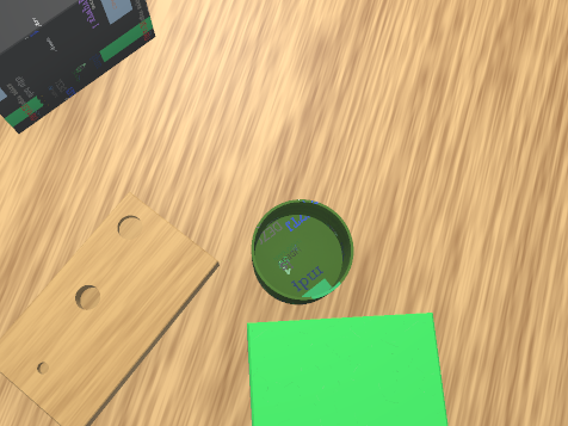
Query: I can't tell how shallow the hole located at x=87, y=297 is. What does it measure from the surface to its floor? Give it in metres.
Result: 0.009 m
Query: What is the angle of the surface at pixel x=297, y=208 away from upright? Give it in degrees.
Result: 2°
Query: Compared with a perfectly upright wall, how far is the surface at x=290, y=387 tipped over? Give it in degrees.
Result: 90°
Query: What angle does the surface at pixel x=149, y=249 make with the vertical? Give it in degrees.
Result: 90°
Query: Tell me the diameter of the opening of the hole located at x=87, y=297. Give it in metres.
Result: 0.011 m
